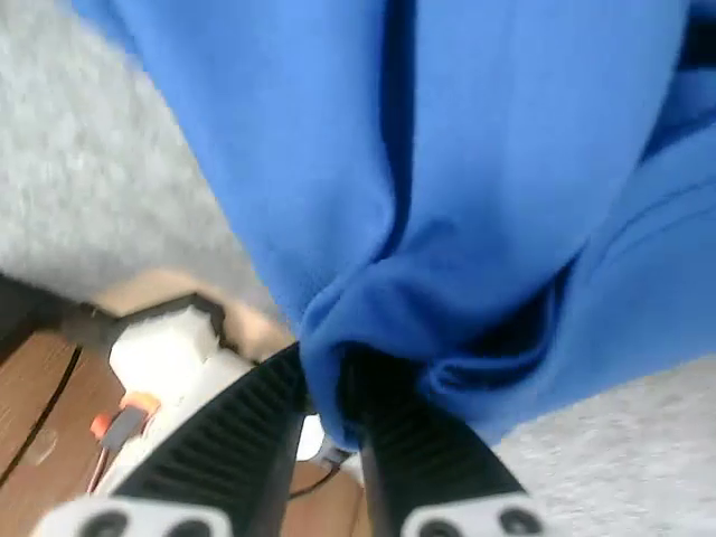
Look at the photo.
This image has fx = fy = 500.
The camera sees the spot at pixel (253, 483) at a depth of 0.08 m.
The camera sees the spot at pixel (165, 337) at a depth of 0.22 m.
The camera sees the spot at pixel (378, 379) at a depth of 0.12 m.
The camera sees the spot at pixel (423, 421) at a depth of 0.10 m.
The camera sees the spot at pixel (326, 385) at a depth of 0.12 m.
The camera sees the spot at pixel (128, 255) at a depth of 0.21 m.
